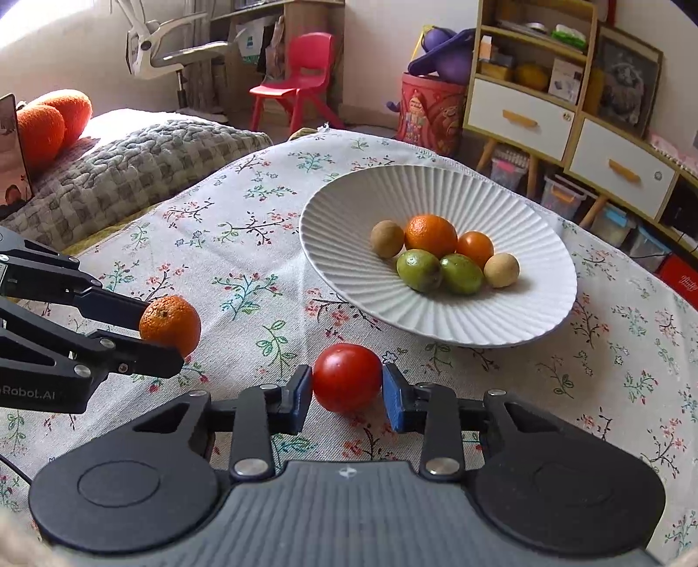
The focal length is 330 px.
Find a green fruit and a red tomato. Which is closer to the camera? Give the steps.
Green fruit: at (418, 266), depth ≈ 20.6 cm
Red tomato: at (347, 373), depth ≈ 13.7 cm
Depths: 13.7 < 20.6
Closer: red tomato
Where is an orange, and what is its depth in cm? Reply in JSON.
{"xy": [170, 322], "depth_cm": 15.0}
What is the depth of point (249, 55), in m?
1.427
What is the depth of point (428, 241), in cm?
22.0
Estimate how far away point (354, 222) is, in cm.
24.9
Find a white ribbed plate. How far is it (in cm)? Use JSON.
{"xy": [340, 215], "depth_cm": 24.5}
